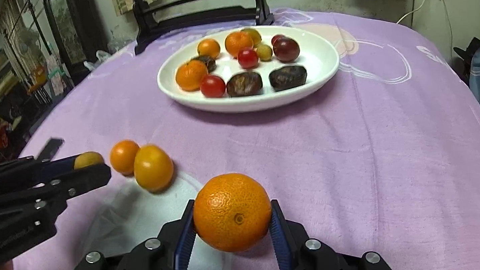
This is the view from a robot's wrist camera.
Horizontal move in the image needed to bring the dark brown fruit located at (x=244, y=84) to the white oval plate located at (x=319, y=56): right.
If the robot picked up the orange located at (x=231, y=208), it would carry it to the white oval plate located at (x=319, y=56) by moving it to the right in the frame.
the depth move for the dark brown fruit located at (x=244, y=84) to reach the orange located at (x=231, y=208), relative to the camera, is closer
Looking at the image, the white oval plate located at (x=319, y=56) is positioned relative to the orange located at (x=231, y=208) in this vertical direction: up.
the orange located at (x=231, y=208) is the destination; in depth from the camera, the white oval plate located at (x=319, y=56) goes closer
